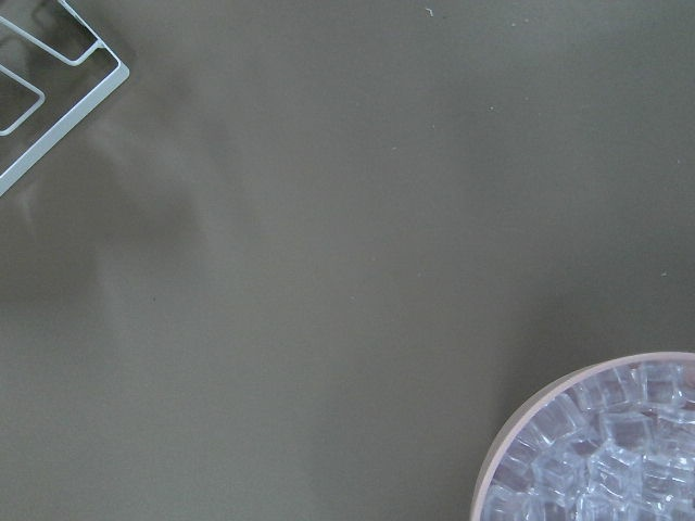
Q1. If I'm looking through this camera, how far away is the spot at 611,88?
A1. 35 centimeters

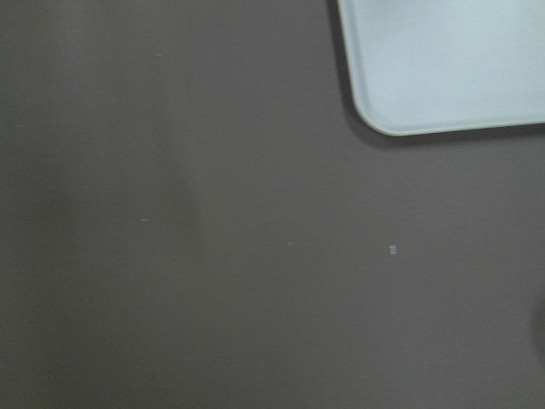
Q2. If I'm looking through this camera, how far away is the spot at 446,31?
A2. 33 centimeters

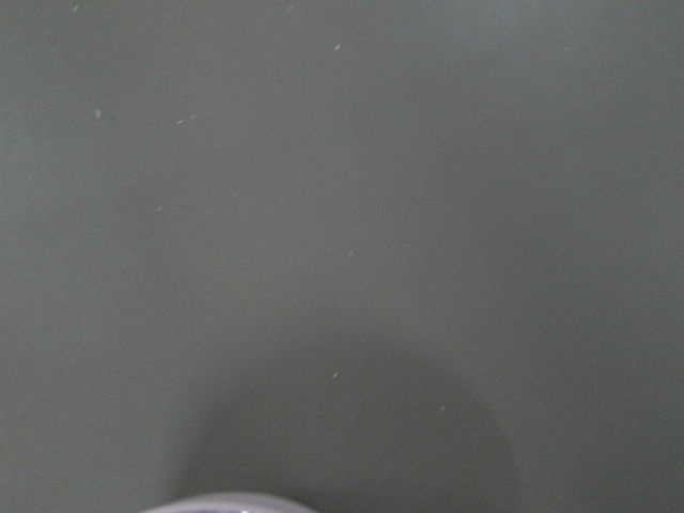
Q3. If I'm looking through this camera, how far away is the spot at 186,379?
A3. 33 centimeters

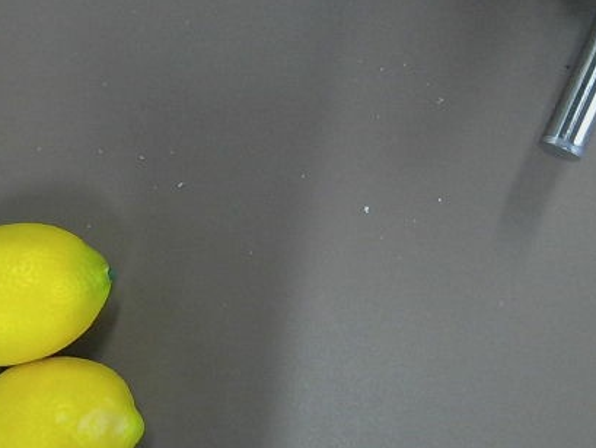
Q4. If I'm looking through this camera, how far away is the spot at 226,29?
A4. 34 centimeters

